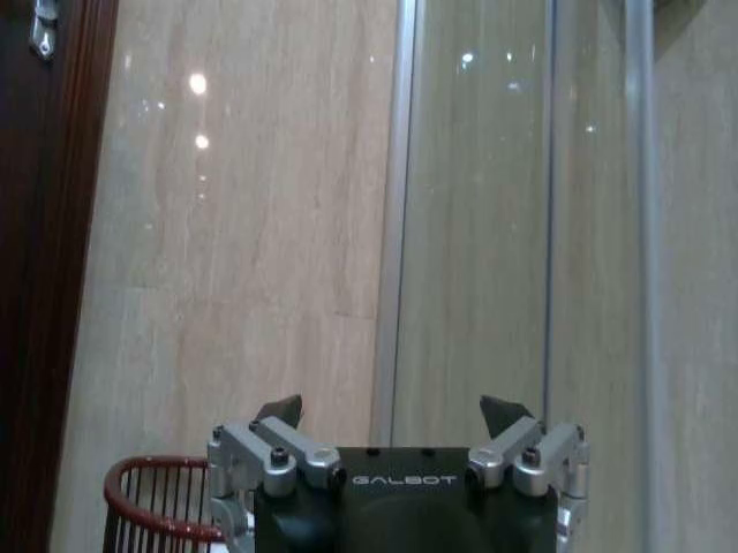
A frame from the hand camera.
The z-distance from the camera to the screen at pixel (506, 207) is 52 cm.
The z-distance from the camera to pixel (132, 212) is 60 cm.
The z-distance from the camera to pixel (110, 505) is 45 cm.
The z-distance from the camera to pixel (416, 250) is 72 cm.
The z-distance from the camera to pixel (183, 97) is 64 cm.
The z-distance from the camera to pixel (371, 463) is 14 cm.
